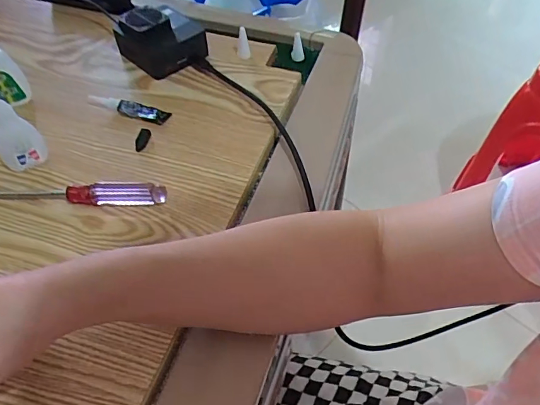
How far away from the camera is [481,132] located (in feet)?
6.240

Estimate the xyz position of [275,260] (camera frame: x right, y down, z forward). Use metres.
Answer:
(0.004, 0.037, 0.291)

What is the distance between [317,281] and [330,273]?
10mm

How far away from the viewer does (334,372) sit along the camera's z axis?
50.6 centimetres

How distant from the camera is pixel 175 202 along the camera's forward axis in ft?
1.295

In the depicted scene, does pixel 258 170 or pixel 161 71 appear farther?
pixel 161 71

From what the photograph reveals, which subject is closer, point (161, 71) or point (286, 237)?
point (286, 237)

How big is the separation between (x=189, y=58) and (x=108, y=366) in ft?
1.066

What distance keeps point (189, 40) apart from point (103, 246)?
0.812ft

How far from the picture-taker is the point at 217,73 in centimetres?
49.8

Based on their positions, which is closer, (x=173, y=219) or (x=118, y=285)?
(x=118, y=285)

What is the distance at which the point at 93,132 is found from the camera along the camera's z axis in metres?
0.453

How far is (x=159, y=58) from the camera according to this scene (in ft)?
1.615

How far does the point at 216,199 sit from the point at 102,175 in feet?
0.348

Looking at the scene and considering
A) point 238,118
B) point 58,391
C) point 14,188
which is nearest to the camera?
point 58,391

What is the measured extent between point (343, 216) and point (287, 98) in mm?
184

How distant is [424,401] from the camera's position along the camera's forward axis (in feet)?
1.480

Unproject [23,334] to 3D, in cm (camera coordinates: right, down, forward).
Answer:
(-12.5, 6.7, 24.4)

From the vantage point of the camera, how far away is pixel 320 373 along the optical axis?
1.638ft

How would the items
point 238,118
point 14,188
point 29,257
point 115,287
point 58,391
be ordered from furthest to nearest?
point 238,118 → point 14,188 → point 29,257 → point 58,391 → point 115,287

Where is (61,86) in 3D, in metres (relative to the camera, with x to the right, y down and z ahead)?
(-0.216, -0.121, 0.496)

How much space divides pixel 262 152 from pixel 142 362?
0.683 feet

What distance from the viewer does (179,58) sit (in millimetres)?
498
